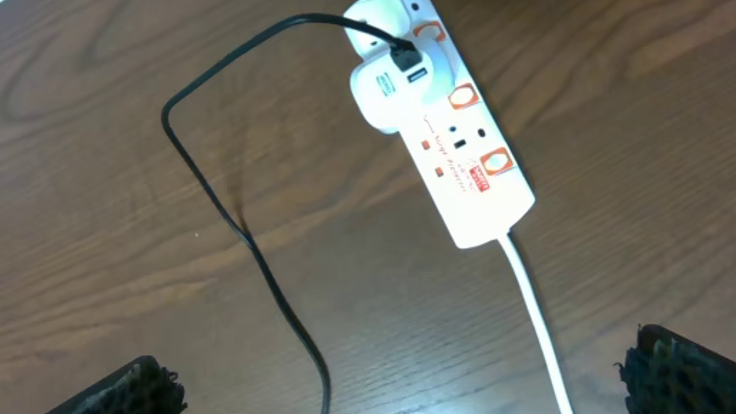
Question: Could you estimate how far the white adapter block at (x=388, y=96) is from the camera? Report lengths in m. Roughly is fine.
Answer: 0.31 m

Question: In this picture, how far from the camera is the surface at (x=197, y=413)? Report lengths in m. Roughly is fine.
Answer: 0.40 m

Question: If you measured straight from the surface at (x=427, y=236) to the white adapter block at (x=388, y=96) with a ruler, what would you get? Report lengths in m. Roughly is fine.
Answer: 0.11 m

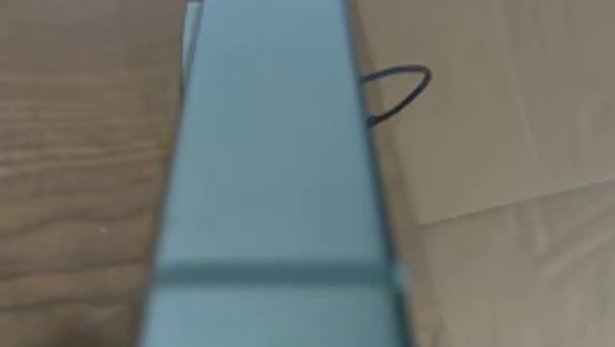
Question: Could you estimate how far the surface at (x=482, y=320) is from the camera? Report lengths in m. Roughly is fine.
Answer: 0.96 m

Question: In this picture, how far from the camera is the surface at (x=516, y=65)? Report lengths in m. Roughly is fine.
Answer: 0.92 m

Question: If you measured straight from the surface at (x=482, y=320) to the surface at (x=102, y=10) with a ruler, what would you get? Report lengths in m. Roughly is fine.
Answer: 0.67 m

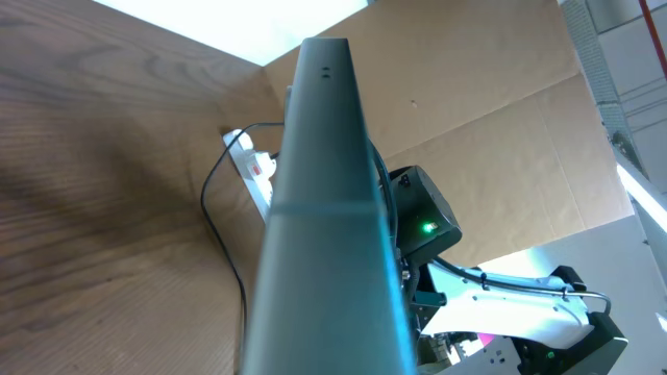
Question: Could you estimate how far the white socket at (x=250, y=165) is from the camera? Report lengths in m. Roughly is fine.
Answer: 0.62 m

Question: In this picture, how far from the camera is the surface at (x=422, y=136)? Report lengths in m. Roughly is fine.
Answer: 0.96 m

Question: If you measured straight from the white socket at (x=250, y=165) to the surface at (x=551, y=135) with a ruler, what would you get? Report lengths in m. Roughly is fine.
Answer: 0.77 m

